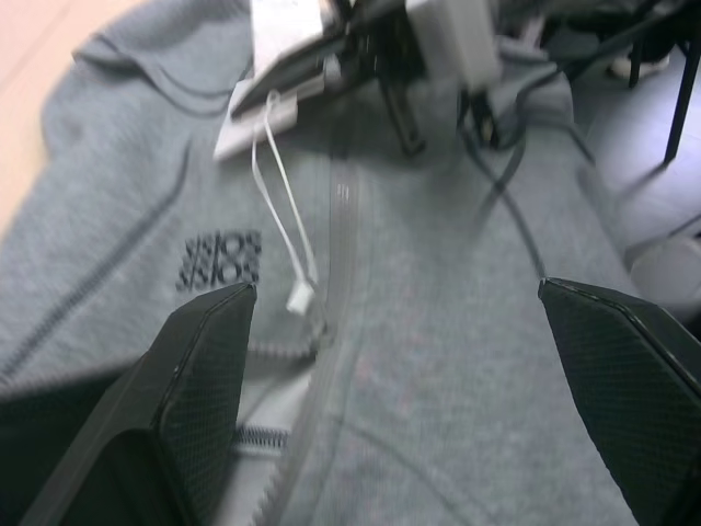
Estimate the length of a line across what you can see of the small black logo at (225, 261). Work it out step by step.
Physical size ~ 3.4 cm
Edges: (181, 261), (259, 261)
Size in the image = 259 - 181 = 78 px
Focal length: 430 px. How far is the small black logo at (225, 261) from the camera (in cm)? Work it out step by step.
Distance from the camera = focal length * physical size / size in the image = 430 * 3.4 / 78 = 18.7 cm
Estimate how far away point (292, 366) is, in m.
0.16
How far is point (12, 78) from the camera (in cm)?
27.9
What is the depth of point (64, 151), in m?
0.23
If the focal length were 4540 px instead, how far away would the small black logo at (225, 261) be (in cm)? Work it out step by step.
Distance from the camera = focal length * physical size / size in the image = 4540 * 3.4 / 78 = 197.9 cm
